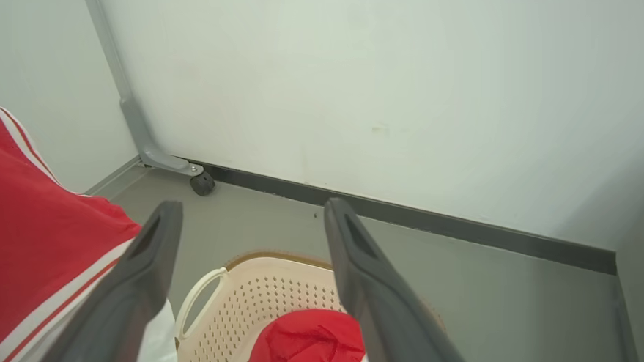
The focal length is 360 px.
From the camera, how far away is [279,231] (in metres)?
0.73

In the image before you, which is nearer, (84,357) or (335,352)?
(84,357)

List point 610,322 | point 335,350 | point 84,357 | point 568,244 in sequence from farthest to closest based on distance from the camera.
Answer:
point 568,244, point 610,322, point 335,350, point 84,357

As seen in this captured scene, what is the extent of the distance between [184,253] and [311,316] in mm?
323

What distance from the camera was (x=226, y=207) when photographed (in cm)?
80.4

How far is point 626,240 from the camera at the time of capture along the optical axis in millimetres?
509

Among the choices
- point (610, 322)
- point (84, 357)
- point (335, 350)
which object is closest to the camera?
point (84, 357)

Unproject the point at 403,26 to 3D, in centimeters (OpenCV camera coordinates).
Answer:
(11.7, -22.5, 54.7)

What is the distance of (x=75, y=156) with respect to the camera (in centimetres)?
71.5

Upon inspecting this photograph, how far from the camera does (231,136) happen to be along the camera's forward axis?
79.7 cm

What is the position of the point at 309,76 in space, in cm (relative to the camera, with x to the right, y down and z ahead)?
(-2.3, -18.7, 64.6)

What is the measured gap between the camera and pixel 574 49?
0.49 metres

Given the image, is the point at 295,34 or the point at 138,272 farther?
the point at 295,34

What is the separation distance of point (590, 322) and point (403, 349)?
0.65 m

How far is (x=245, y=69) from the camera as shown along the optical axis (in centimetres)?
68.8

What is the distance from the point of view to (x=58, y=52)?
25.49 inches

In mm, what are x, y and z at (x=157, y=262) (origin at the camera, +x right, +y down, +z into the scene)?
(-39, 20, 78)

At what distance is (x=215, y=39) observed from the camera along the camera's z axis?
674 mm

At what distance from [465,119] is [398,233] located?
0.25 metres

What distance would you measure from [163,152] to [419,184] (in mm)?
658

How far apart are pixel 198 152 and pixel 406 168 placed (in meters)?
0.51

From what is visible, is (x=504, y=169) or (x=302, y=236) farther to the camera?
(x=302, y=236)

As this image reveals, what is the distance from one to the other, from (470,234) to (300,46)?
1.510ft
